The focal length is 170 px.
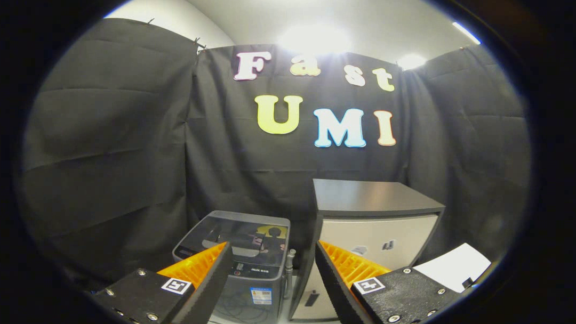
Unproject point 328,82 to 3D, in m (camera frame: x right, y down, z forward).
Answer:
(0.308, -0.689, 1.164)

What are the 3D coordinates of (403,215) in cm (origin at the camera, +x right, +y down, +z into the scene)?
(28.6, 14.2, 34.1)

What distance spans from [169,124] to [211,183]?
0.514 metres

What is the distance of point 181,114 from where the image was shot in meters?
0.930

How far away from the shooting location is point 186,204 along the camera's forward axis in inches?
38.62

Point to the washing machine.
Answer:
[238,260]

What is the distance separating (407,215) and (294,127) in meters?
0.946

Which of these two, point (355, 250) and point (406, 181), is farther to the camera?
point (406, 181)

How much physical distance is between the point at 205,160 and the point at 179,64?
807mm

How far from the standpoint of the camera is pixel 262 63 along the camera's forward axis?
44.16 inches

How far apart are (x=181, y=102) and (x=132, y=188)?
2.247 ft

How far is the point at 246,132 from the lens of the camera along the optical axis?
3.643 feet

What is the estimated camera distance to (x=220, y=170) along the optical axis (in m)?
1.079

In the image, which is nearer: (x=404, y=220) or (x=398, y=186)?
(x=404, y=220)

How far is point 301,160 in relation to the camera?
114.5cm

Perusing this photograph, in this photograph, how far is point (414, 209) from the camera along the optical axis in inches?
13.15

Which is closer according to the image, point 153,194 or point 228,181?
point 153,194

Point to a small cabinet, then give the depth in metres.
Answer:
(370, 239), 0.356 metres

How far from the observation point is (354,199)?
0.427 m
